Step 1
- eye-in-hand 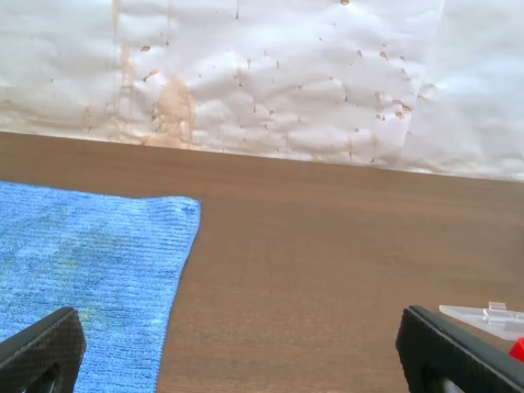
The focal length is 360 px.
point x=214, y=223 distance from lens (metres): 0.432
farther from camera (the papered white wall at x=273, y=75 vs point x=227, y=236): papered white wall at x=273, y=75
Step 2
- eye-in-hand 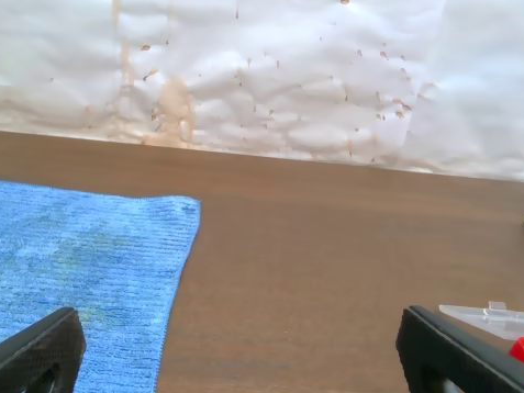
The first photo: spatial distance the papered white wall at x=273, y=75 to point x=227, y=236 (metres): 0.292
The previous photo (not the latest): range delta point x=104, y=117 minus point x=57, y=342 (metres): 0.505
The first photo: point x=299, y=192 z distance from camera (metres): 0.529
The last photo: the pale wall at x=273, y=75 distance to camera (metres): 0.572
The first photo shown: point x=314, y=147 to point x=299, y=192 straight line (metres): 0.132
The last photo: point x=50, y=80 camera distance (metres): 0.558
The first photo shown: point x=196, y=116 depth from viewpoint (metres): 0.596
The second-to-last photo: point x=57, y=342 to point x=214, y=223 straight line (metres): 0.348
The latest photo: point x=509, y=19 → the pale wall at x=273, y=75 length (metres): 0.354
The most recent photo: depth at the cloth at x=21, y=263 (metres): 0.326
